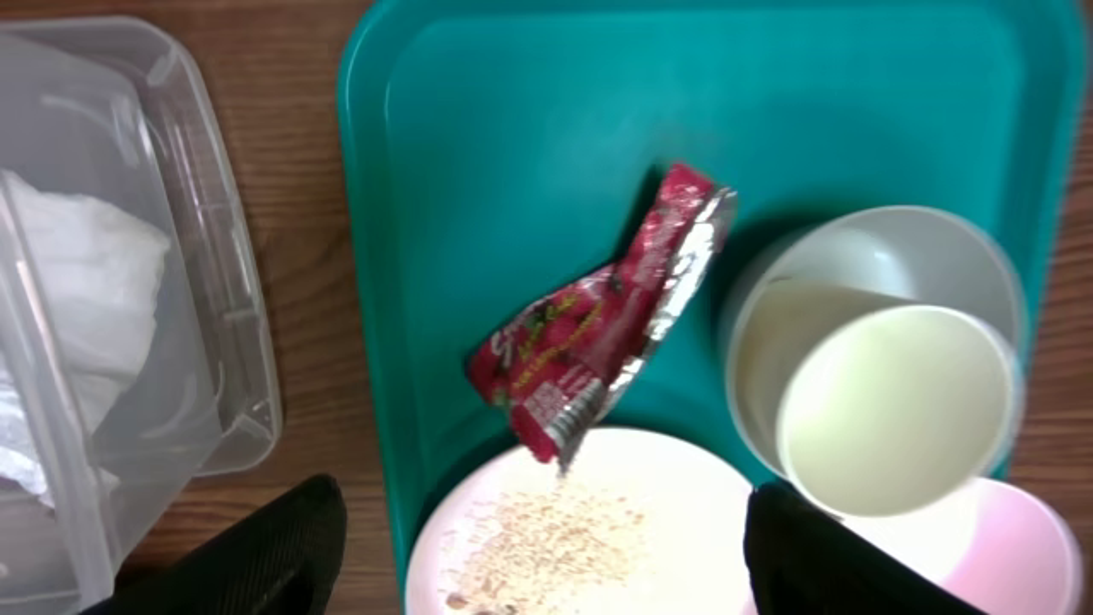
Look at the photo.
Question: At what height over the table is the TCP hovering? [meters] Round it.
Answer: 0.16

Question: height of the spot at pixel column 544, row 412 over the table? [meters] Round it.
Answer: 0.03

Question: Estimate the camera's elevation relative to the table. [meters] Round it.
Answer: 0.25

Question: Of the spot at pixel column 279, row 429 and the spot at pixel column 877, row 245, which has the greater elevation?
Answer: spot at pixel column 877, row 245

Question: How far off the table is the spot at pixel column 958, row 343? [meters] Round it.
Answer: 0.09

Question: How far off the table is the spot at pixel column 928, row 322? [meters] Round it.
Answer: 0.09

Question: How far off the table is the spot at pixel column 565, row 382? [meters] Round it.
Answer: 0.03

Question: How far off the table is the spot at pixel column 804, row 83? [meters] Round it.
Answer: 0.00

